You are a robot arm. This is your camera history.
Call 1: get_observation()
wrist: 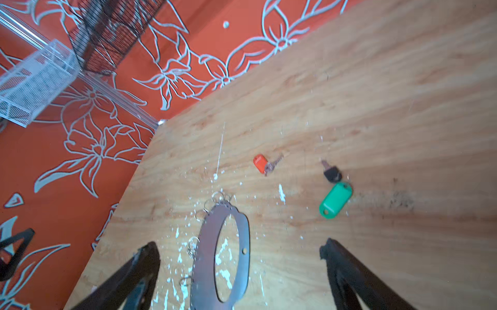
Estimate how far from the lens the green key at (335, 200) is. It's about 21.9 cm away.
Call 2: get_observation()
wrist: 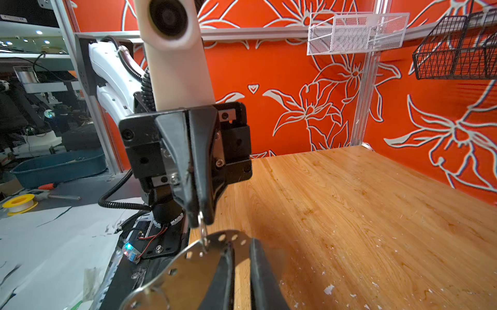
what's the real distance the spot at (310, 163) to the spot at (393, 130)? Roughly 34.2 cm.
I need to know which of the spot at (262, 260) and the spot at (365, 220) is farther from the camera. The spot at (365, 220) sits farther back.
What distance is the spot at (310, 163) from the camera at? The depth is 65.3 cm.
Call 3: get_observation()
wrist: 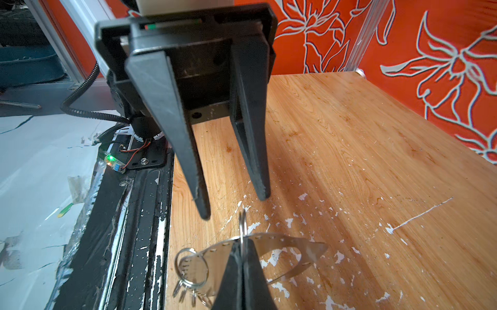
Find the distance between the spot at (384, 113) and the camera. The depth is 52.5 cm.
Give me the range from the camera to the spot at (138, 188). Around 30.9 cm.
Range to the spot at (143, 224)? Around 26.8 cm.
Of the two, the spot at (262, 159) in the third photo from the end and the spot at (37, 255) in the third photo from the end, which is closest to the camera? That's the spot at (262, 159) in the third photo from the end.
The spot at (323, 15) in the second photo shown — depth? The spot at (323, 15) in the second photo shown sits about 63.8 cm away.
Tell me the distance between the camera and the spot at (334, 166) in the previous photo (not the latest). Roughly 62.2 cm.
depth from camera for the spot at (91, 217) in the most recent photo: I'd estimate 26.9 cm.
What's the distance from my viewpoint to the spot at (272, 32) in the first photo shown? The camera is 51.1 cm from the spot at (272, 32) in the first photo shown.
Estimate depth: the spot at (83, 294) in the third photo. Its depth is about 20.7 cm.
